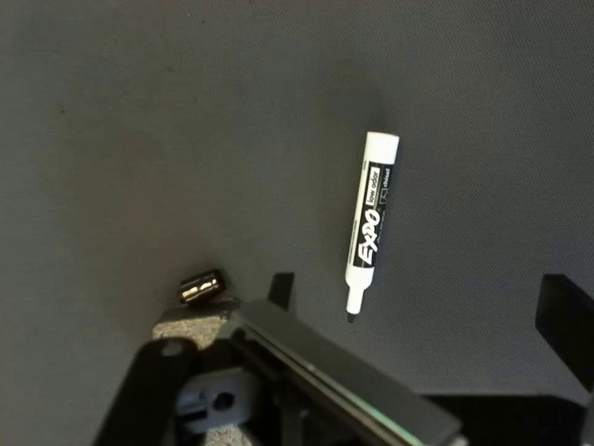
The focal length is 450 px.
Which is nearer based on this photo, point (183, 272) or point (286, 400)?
point (286, 400)

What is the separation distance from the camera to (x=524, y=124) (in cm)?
26.2

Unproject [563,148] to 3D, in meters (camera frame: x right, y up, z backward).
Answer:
(0.161, 0.045, -0.264)

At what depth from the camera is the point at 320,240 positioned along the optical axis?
11.45 inches

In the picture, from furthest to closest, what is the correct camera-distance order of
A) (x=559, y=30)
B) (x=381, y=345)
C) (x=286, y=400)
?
1. (x=381, y=345)
2. (x=559, y=30)
3. (x=286, y=400)

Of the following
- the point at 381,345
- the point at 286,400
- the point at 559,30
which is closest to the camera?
the point at 286,400

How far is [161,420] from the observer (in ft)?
0.276

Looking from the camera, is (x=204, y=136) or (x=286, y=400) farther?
(x=204, y=136)

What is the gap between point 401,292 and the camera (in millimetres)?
293

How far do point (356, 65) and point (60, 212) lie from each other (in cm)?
20.7

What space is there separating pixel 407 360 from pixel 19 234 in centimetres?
26.8

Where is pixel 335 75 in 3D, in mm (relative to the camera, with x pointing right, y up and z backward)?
(23, 87, -268)

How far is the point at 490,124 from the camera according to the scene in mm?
264

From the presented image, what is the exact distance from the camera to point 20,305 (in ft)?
1.051

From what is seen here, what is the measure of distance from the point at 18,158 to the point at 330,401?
0.288m

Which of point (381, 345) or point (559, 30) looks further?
point (381, 345)

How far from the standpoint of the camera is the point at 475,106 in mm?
263

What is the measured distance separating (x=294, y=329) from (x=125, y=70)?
22.8 cm

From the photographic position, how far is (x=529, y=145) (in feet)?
0.869

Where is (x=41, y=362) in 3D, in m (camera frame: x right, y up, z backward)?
(-0.176, -0.096, -0.329)

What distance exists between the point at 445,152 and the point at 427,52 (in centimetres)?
5.9

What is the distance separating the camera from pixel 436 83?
0.862ft

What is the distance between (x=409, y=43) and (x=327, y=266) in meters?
0.144
